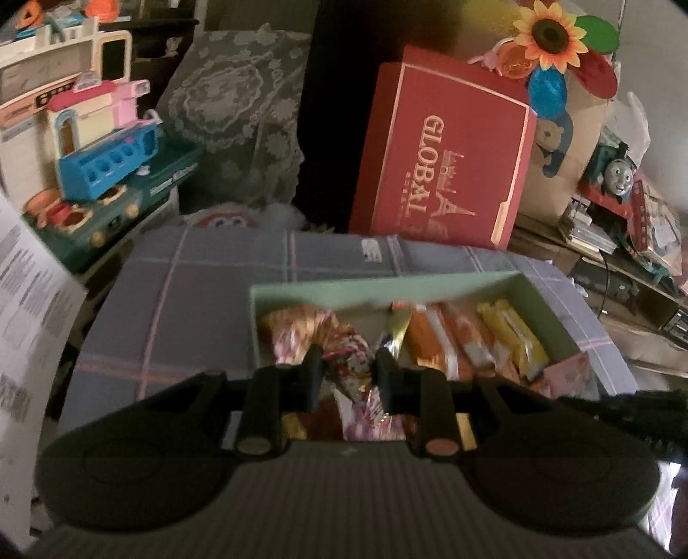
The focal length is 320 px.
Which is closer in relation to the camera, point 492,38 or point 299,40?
point 492,38

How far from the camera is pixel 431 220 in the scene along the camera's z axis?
592 millimetres

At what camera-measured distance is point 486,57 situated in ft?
1.575

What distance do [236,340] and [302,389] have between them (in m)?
0.246

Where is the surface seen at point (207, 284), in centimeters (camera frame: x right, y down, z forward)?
(-17.1, 1.0, 36.4)

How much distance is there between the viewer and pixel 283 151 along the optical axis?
78.7 centimetres

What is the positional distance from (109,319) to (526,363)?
0.500 meters

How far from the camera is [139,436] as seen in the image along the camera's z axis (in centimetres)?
5.3

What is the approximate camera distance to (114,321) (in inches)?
11.37

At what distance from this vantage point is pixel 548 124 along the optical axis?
1.772ft

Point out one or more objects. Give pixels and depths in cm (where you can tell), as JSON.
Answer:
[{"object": "crinkled floral candy wrapper", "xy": [348, 370]}, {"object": "checked cloth", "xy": [193, 301], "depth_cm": 34.0}, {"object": "green box", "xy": [388, 285], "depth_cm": 35.8}]

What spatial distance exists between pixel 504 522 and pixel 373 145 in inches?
23.00

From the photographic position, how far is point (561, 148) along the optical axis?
57.1 centimetres

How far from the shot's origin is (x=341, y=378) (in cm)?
13.8

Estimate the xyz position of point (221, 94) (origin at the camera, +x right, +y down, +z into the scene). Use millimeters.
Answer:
(-359, -518, 757)

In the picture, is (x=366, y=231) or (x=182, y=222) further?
(x=182, y=222)

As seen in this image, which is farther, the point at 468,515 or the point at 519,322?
the point at 519,322

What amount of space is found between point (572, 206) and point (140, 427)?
3.139 ft
